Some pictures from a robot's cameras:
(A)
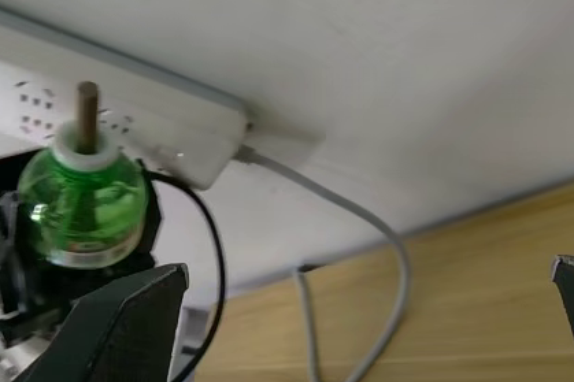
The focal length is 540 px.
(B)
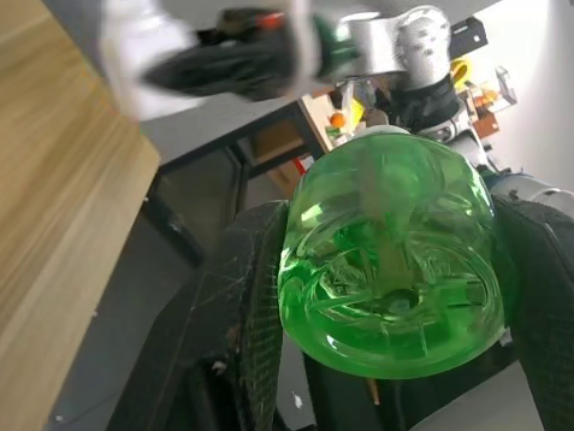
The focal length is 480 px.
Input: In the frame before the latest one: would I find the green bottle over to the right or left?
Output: left
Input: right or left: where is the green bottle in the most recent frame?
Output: right
